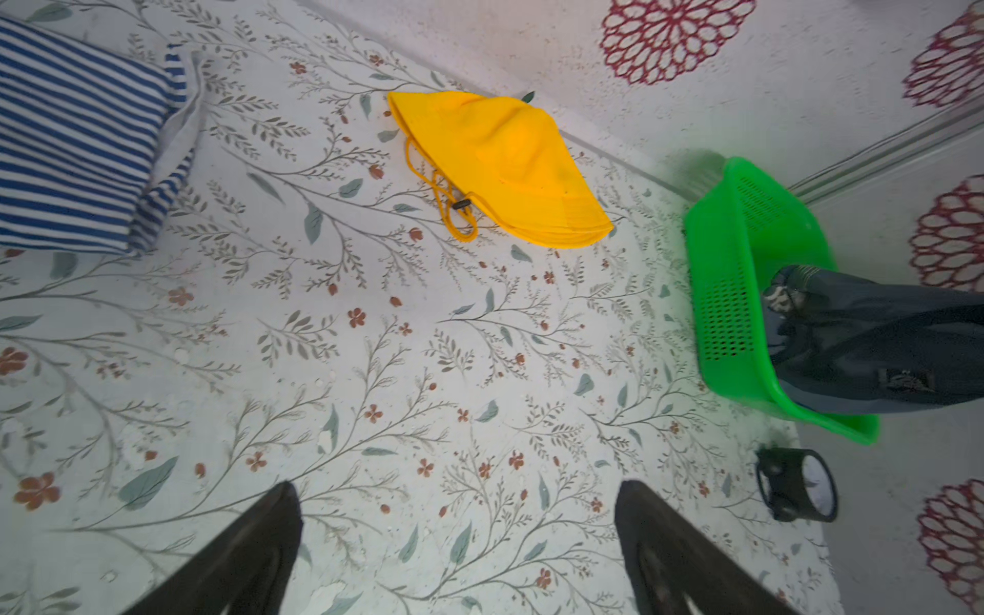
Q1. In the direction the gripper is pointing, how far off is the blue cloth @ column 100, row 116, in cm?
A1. 21.6 cm.

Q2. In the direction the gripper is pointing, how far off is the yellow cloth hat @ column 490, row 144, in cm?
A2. 37.8 cm.

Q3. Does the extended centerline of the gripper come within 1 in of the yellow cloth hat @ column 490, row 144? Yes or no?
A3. No.

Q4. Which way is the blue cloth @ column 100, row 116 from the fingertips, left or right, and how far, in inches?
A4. Left 10.0 in.

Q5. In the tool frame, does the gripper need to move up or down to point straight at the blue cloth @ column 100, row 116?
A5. Up.

